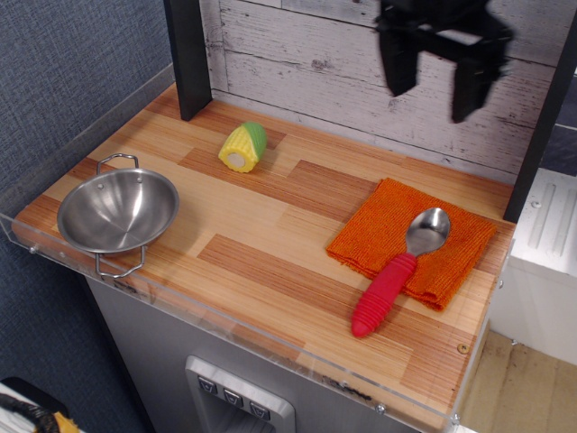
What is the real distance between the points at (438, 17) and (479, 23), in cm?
2.4
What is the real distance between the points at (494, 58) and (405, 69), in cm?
7.8
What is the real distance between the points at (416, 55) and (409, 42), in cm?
2.7
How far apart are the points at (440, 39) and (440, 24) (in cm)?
2.3
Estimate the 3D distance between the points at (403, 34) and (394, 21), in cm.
1.1
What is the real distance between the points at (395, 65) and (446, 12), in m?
0.063
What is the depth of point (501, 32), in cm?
31.6
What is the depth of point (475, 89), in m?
0.340
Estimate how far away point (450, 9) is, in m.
0.325
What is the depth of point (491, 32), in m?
0.317
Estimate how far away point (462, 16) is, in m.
0.334
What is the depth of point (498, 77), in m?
0.330
